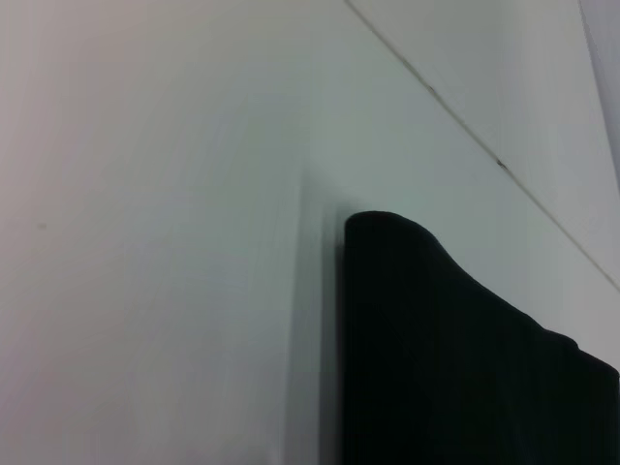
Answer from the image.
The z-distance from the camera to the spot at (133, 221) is 6.5 inches.
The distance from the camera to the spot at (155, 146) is 7.0 inches.
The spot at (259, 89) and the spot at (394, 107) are 4.5 inches apart.
